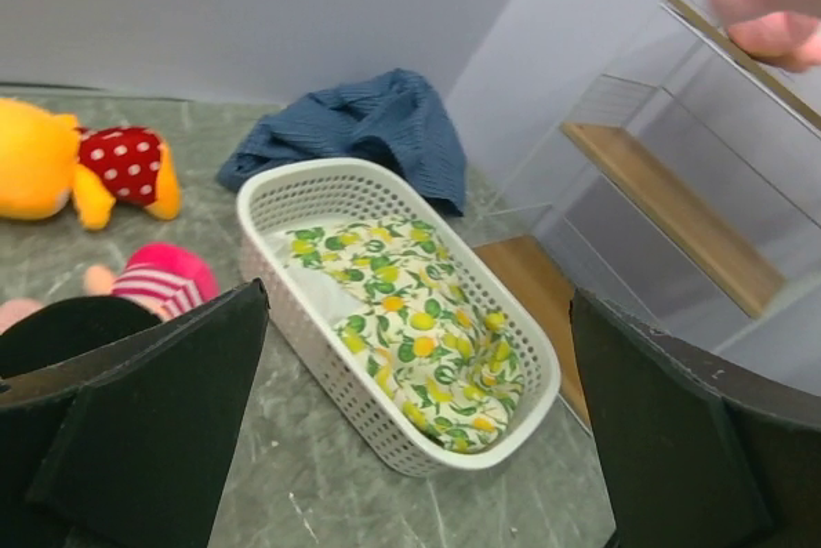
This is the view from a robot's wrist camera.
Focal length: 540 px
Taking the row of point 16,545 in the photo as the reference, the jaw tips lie above it.
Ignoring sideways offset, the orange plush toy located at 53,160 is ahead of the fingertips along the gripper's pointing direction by 245 mm.
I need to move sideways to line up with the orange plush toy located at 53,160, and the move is 319 mm to the left.
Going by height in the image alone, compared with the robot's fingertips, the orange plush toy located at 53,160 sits higher.
